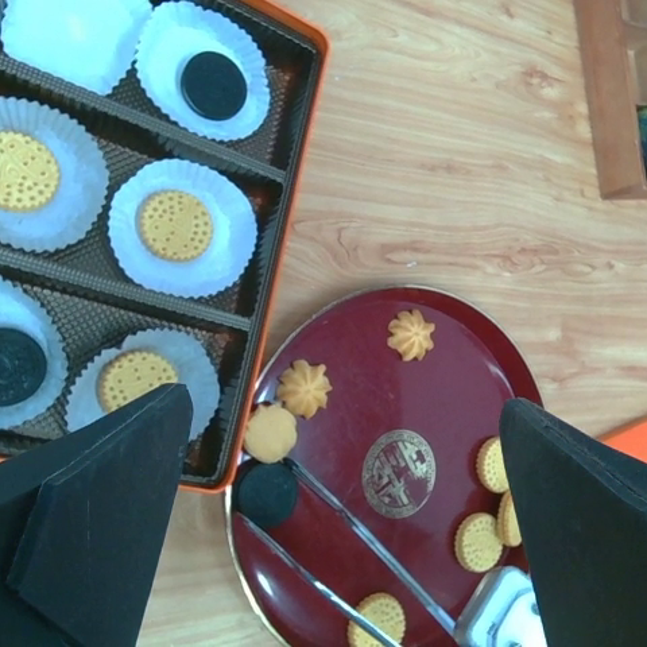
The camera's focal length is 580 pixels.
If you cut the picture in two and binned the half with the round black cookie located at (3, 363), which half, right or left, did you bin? left
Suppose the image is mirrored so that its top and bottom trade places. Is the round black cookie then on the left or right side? left
